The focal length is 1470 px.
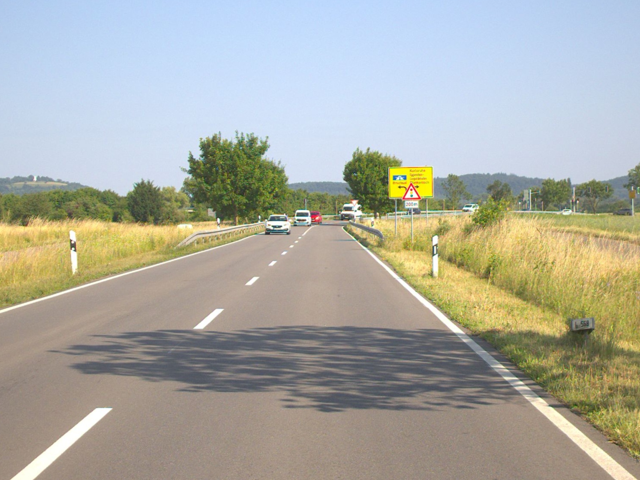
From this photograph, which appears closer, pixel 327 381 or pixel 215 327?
pixel 327 381

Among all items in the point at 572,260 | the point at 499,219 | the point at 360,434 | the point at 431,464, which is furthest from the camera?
the point at 499,219

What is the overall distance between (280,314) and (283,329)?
103 inches

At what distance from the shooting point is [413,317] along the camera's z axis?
21.7m

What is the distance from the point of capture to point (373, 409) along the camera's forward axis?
11.6 m

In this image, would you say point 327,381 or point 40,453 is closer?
point 40,453

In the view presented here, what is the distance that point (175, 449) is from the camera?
31.5ft

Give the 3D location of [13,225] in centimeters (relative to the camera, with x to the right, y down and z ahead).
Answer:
(-1310, -62, 6294)

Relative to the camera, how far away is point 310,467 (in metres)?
8.89

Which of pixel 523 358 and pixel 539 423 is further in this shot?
pixel 523 358

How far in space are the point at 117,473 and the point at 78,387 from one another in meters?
4.41

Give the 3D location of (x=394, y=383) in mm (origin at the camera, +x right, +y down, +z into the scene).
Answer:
(670, 1284, 13229)

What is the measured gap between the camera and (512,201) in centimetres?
5206

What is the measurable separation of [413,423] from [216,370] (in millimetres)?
3937

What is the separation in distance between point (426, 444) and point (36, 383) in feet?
15.4

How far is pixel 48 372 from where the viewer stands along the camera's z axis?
14184mm

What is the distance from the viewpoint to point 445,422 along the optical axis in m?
10.8

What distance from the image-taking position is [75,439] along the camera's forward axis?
9.91m

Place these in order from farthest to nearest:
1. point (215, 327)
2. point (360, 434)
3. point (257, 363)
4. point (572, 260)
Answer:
1. point (572, 260)
2. point (215, 327)
3. point (257, 363)
4. point (360, 434)

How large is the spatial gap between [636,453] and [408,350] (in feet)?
23.7

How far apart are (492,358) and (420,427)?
5228 mm

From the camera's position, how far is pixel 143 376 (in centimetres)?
1381

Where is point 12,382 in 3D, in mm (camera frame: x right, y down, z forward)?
(-2778, 1273, 13303)
